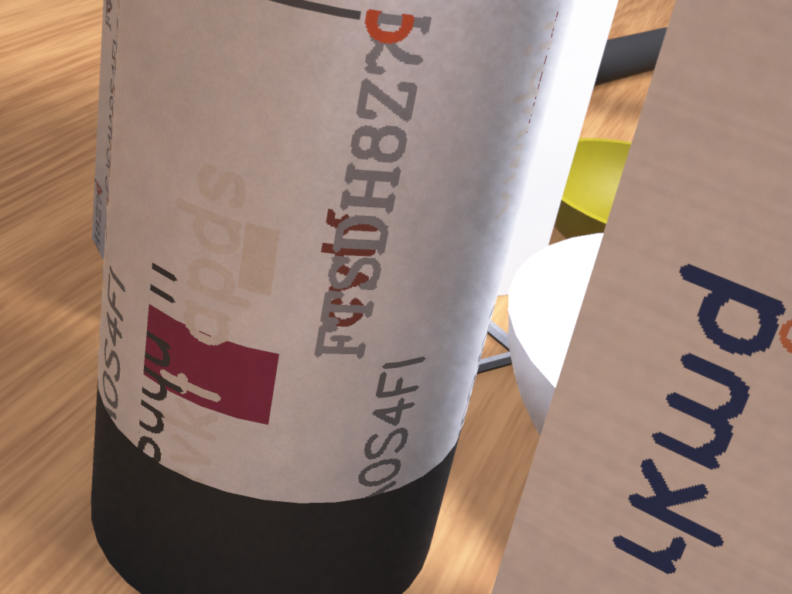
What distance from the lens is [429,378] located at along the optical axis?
0.733 ft

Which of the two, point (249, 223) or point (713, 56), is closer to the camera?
point (713, 56)

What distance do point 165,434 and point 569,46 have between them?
0.658 feet

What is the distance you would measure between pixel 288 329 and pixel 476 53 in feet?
0.202

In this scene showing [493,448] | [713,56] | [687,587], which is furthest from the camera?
[493,448]

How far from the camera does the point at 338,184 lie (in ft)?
0.624

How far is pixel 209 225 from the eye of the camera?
0.198 m

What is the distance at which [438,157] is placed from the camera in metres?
0.193

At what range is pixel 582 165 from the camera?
482mm

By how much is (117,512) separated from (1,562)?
0.031m

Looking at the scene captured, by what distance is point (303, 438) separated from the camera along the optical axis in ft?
0.715

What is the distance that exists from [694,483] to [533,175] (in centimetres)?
21.9

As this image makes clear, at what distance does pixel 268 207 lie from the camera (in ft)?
0.633

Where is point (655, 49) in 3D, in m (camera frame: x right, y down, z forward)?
(0.160, -0.152, 0.671)

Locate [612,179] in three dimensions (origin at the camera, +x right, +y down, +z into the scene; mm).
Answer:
(97, -53, 487)

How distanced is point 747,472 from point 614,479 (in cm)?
2.2

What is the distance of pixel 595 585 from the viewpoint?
18.9 centimetres

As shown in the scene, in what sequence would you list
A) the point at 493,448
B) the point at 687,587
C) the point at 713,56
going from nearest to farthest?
the point at 713,56 < the point at 687,587 < the point at 493,448

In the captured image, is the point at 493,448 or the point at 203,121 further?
the point at 493,448

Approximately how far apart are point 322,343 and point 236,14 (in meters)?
0.063

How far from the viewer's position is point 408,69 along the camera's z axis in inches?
7.14

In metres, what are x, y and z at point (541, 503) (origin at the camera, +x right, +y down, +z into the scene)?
(0.025, 0.036, 0.189)
